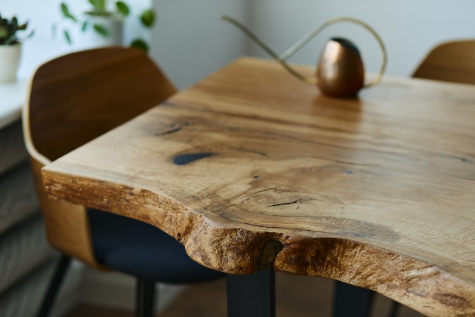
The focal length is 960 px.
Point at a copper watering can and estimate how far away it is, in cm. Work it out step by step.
Position in the image: (331, 60)
Endpoints: (221, 18), (382, 75)
Size in pixels = √((382 - 221)² + (75 - 18)²) = 171 px
Actual size ≈ 31.9 cm
Depth = focal length × actual size / size in pixels = 960 × 31.9 / 171 = 179.1 cm
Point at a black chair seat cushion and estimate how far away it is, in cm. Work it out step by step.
Position in the image: (143, 250)
Endpoints: (91, 227), (223, 275)
Size in pixels = √((223 - 91)² + (275 - 227)²) = 140 px
Actual size ≈ 25.5 cm
Depth = focal length × actual size / size in pixels = 960 × 25.5 / 140 = 174.9 cm
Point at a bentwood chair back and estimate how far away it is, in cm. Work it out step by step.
Position in the image: (82, 119)
Endpoints: (48, 239), (109, 49)
Size in pixels = √((109 - 48)² + (239 - 49)²) = 200 px
Actual size ≈ 38.9 cm
Depth = focal length × actual size / size in pixels = 960 × 38.9 / 200 = 186.7 cm
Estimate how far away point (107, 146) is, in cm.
150.5
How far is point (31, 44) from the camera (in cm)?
228.0
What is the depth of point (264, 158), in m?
1.488
